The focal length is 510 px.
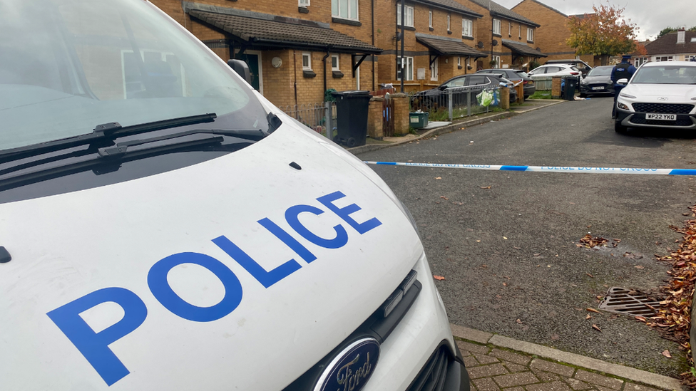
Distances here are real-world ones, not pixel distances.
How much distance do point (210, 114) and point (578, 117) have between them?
17.1m

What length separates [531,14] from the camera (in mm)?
55469

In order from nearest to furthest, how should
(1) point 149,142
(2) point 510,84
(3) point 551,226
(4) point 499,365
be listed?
(1) point 149,142, (4) point 499,365, (3) point 551,226, (2) point 510,84

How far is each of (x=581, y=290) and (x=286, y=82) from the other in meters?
15.3

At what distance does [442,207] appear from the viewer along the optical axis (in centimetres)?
647

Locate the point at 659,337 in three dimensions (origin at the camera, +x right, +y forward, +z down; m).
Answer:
(2.03, 3.33, 0.93)

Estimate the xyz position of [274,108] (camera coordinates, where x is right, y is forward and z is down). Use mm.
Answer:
(-365, 2541, -434)

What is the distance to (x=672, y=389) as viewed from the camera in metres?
2.72

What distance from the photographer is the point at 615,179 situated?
25.5ft

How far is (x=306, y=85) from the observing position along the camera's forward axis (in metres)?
18.8

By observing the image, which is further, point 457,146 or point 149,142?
point 457,146

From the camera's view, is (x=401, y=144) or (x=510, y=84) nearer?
(x=401, y=144)

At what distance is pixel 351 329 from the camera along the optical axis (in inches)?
54.3

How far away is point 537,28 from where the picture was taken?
5425cm

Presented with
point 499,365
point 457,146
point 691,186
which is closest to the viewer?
point 499,365

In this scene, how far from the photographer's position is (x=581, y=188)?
723 centimetres

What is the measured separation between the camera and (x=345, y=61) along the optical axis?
2134cm

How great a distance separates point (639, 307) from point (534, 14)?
58341 mm

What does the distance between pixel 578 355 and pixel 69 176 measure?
294cm

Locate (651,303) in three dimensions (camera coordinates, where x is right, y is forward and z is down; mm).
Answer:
(2250, 3773, 798)

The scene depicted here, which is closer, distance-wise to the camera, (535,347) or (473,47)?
(535,347)

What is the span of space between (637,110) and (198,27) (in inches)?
499

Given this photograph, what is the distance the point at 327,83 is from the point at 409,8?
13.2 metres
